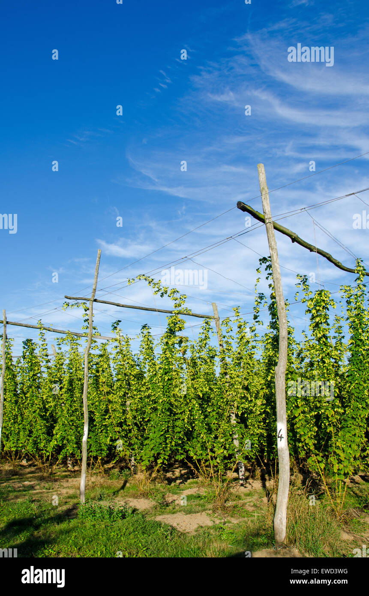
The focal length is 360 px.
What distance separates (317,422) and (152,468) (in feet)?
26.9

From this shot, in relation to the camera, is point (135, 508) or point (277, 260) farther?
point (135, 508)

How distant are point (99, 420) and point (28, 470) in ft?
22.6

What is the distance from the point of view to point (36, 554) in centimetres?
787

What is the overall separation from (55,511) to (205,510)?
190 inches

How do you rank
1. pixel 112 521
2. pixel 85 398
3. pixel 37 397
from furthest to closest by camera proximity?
pixel 37 397 → pixel 85 398 → pixel 112 521

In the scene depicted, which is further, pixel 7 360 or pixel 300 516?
pixel 7 360

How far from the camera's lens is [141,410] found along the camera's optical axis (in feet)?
49.4

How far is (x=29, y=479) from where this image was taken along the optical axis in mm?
16938

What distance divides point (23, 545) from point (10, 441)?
1292 centimetres

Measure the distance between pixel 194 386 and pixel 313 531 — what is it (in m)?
6.22

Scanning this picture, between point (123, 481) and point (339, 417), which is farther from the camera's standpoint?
point (123, 481)

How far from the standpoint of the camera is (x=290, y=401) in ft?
36.1

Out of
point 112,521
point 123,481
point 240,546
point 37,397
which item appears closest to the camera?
point 240,546

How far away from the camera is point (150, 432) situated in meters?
13.8

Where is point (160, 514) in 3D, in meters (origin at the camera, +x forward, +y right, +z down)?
(11.48, -0.76, 6.89)

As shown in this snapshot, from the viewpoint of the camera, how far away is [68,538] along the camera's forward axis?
890 centimetres

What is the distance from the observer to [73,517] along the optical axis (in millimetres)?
10789

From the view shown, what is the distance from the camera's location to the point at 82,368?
1781 cm

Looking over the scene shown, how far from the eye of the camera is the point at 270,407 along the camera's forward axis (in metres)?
13.1

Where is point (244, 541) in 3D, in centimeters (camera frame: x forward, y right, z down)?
(868, 144, 586)

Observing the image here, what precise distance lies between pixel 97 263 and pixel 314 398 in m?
9.16

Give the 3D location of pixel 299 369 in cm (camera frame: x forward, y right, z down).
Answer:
(1296, 413, 256)
